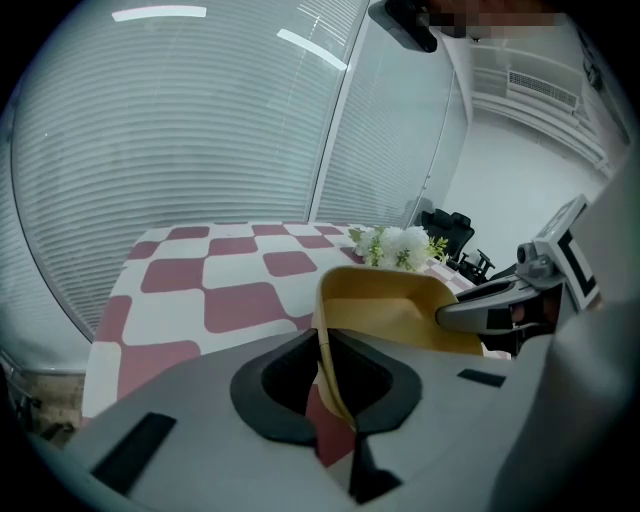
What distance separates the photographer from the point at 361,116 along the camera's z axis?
1.542 feet

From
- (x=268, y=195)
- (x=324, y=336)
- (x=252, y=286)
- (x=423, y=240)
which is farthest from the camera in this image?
(x=268, y=195)

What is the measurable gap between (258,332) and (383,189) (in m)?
0.91

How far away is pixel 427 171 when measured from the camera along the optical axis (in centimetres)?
101.3

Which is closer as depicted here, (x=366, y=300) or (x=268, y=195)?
(x=366, y=300)

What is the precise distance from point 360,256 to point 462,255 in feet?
7.78

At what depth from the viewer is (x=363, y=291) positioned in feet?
0.47

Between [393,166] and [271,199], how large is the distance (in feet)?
2.32

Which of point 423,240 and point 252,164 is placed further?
point 252,164

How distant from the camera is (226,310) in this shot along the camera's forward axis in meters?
0.14

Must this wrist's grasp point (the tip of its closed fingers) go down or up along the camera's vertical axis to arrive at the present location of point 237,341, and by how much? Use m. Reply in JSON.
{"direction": "down", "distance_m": 0.028}

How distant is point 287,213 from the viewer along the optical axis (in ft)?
1.81

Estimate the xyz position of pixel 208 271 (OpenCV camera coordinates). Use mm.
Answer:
(-155, 24, 178)

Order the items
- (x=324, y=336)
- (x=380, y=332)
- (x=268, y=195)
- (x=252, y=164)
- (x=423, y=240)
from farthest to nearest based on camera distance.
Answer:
(x=268, y=195) > (x=252, y=164) > (x=423, y=240) > (x=380, y=332) > (x=324, y=336)

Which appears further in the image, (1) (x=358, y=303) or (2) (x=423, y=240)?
(2) (x=423, y=240)

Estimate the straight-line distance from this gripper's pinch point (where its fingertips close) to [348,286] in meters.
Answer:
0.04

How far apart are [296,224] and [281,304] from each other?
11.55 inches

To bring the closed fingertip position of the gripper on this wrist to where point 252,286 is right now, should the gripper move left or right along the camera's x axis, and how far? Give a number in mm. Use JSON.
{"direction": "left", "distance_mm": 96}

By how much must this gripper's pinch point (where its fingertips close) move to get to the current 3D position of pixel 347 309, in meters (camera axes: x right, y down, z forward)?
(0.017, 0.000, 0.028)

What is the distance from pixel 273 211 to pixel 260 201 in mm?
61

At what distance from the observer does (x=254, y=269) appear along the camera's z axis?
0.21 meters

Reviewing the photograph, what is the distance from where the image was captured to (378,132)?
1.829ft

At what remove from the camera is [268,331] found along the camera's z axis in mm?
137

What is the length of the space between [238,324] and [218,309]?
30mm

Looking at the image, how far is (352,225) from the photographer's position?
54.9 cm

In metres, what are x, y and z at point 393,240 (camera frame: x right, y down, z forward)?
(0.136, -0.026, 0.269)

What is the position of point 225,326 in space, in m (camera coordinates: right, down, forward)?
(-0.095, 0.072, 0.126)
